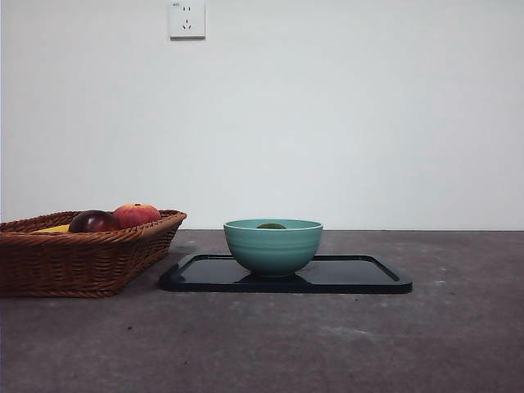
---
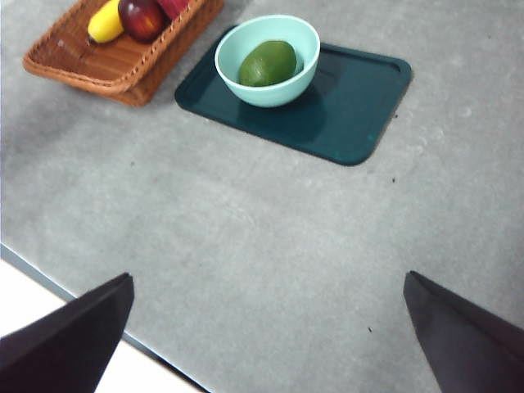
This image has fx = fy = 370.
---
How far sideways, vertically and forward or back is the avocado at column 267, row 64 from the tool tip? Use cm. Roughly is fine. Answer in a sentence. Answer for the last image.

Head 0cm to the left, 6cm up and 33cm forward.

